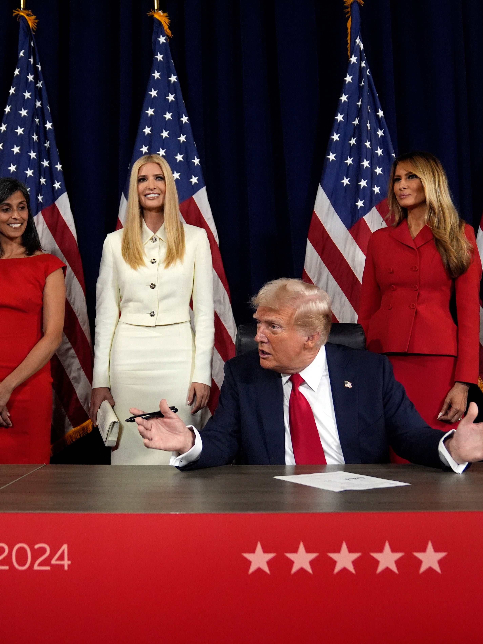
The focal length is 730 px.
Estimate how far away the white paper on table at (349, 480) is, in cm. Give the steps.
Edge pixels: (275, 476), (408, 484)
Actual span: about 28.3 cm
Span in the image = sqrt((408 - 275)^2 + (484 - 476)^2) = 133 px
Distance from the camera = focal length * actual span / span in the image = 730 * 28.3 / 133 = 155.3 cm
